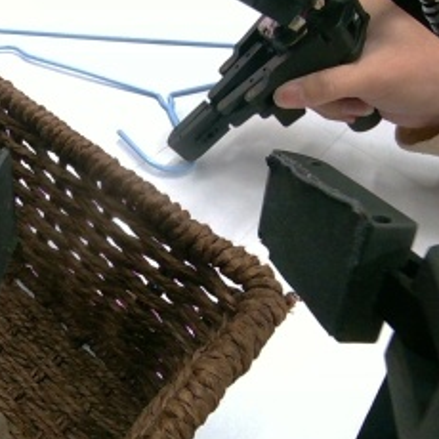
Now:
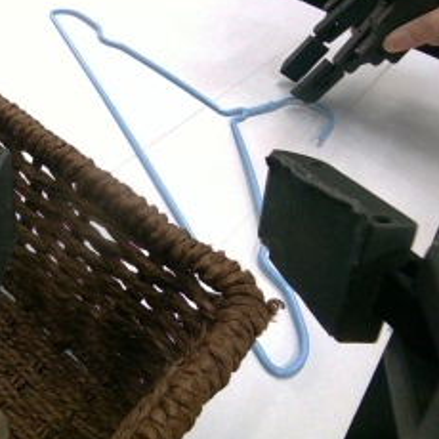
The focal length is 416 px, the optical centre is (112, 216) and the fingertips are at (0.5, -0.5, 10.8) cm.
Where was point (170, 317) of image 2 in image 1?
[190, 310]
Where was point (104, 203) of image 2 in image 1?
[128, 200]
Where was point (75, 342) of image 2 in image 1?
[93, 338]
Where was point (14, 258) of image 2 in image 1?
[36, 255]
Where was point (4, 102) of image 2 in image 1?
[32, 104]
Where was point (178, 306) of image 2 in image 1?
[199, 299]
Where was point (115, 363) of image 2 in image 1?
[133, 357]
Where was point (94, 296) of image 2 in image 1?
[115, 291]
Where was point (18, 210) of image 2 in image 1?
[42, 208]
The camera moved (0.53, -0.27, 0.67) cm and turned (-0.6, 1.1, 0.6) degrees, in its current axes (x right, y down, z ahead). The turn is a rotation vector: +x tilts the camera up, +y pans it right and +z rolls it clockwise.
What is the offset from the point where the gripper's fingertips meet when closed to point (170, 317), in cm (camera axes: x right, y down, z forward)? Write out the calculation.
Same point in image 1: (190, 310)
Lens distortion: small
Corrected for the turn = (190, 310) rotated by (0.6, -1.1, -0.6) degrees = (183, 304)
Shift in x = 183 - 170 = 13 px
Pixels from centre = 183 - 112 = 71 px
Depth = (focal length * move right - pixels from centre * move ahead) / shift = (416 * 0.53 - 71 * 0.67) / 13 = (220.48 - 47.57) / 13 = 172.91 / 13 = 13.3 cm
Right of the camera = (x - centre x) * depth / focal length = (170 - 112) * 13.3 / 416 = 1.9 cm
Down from the camera = (y - centre y) * depth / focal length = (317 - 216) * 13.3 / 416 = 3.2 cm
Offset = (right, down, depth) - fingertips = (1.9, 3.2, 13.3) - (0.5, -0.5, 10.8) = (1.4, 3.7, 2.5) cm
Between the fingers? no
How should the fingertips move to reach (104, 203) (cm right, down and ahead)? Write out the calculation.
Same point in image 1: (128, 200)
Lens distortion: small
Corrected for the turn = (128, 200) rotated by (0.6, -1.1, -0.6) degrees = (120, 196)
Shift in x = 120 - 104 = 16 px
Pixels from centre = 120 - 112 = 8 px
Depth = (focal length * move right - pixels from centre * move ahead) / shift = (416 * 0.53 - 8 * 0.67) / 16 = (220.48 - 5.36) / 16 = 215.12 / 16 = 13.4 cm
Right of the camera = (x - centre x) * depth / focal length = (104 - 112) * 13.4 / 416 = -0.3 cm
Down from the camera = (y - centre y) * depth / focal length = (203 - 216) * 13.4 / 416 = -0.4 cm
Offset = (right, down, depth) - fingertips = (-0.3, -0.4, 13.4) - (0.5, -0.5, 10.8) = (-0.8, 0.1, 2.6) cm
Between the fingers? no
